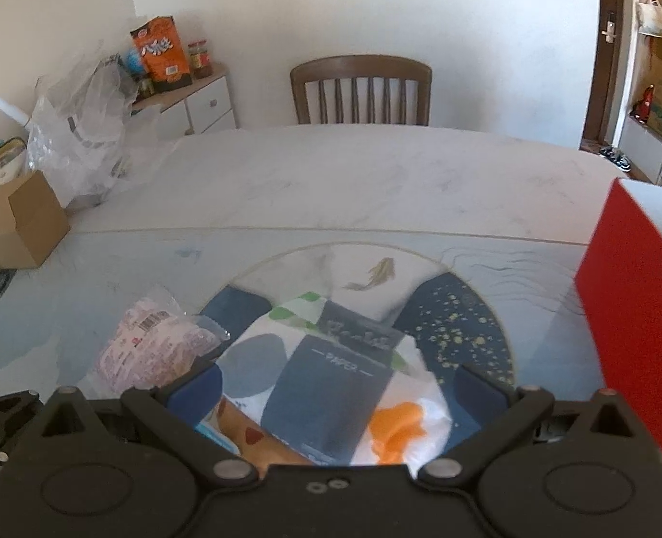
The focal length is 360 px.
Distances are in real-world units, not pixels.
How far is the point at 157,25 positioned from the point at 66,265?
0.896 m

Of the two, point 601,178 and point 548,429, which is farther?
point 601,178

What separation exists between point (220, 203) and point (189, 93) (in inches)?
28.74

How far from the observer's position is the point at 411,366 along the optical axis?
0.495 feet

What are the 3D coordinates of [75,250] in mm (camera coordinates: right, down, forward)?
(-340, -29, 386)

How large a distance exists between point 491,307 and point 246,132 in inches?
20.26

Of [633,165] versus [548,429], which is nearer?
[548,429]

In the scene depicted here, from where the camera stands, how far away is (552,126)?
3.378 feet

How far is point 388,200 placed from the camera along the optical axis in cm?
38.5

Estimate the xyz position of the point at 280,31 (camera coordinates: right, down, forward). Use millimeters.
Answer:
(-174, -794, 998)

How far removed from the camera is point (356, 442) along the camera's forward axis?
0.453ft

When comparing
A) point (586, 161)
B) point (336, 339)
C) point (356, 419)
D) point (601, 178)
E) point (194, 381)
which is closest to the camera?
point (194, 381)

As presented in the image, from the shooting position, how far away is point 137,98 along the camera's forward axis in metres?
0.939

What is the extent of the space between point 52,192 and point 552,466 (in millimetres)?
566

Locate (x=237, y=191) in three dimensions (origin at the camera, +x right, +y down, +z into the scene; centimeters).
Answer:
(-11.7, -9.8, 43.3)

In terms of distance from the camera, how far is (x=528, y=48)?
872 millimetres

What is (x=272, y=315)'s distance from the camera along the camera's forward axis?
0.596 ft

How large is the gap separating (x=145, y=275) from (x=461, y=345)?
0.982ft

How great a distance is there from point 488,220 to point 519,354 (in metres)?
0.168

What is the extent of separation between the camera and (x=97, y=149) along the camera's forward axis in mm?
465

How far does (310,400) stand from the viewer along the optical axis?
0.149 metres

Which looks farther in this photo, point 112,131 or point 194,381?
point 112,131

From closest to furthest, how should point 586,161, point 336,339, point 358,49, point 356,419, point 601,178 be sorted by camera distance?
point 356,419
point 336,339
point 601,178
point 586,161
point 358,49
